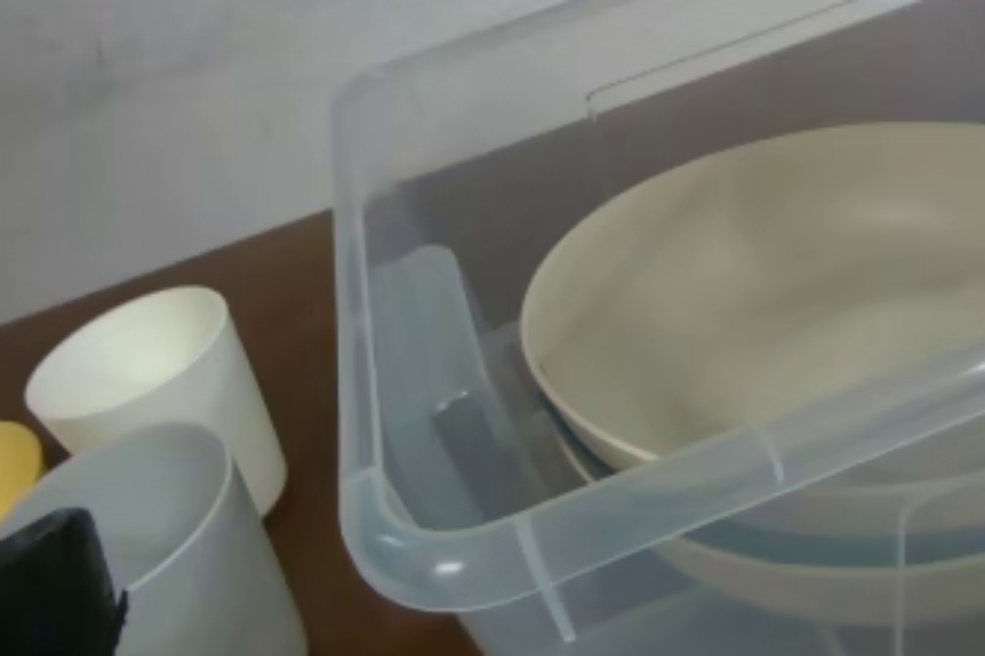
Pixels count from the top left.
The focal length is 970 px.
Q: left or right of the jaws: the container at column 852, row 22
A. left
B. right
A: B
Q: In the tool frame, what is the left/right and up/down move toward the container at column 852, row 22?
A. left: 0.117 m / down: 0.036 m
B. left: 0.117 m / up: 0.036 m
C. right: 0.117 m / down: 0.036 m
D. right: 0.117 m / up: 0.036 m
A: C
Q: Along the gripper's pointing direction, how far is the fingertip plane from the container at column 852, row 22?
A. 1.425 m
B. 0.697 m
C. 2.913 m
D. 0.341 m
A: D
